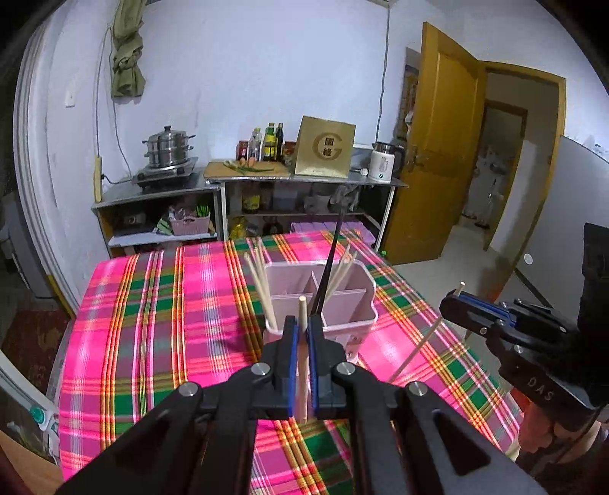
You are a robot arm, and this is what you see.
Can you tell how far the spot at 415,297 is from the camera?
Answer:
49.0 centimeters.
Checking: how far is the spot at 146,251 from my camera right now?
Answer:
126.7 centimeters.
The spot at 274,275 and the spot at 415,297: distance?
Answer:
34.8 centimeters.
Which is nearer in depth, the spot at 428,149 or the spot at 274,275?
Answer:
The spot at 274,275.
Is the spot at 228,326 nearer than 90 centimeters to the camera or not? Reply YES or NO.
Answer:
YES.
Which one is closer to the lens, the spot at 410,351 or the spot at 285,142, in this image?
Answer:
The spot at 410,351.
